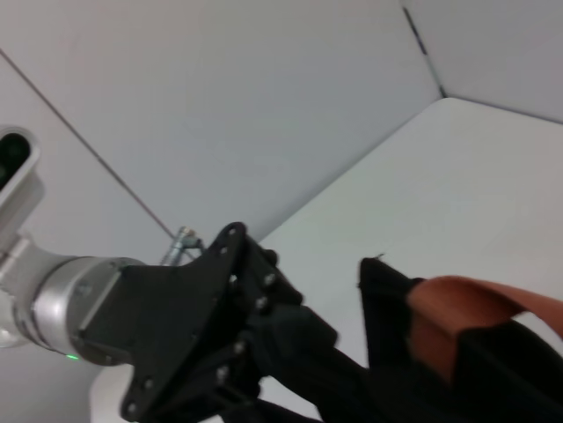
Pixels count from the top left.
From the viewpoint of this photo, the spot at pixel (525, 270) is 45.2 cm away.
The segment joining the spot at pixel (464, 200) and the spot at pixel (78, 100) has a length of 44.0 cm.
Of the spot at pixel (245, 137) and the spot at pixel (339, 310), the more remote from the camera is the spot at pixel (245, 137).
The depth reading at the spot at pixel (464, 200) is 56.1 cm.
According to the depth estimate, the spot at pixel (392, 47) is 73.2 cm from the camera.
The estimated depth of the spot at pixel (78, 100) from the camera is 61.0 cm.
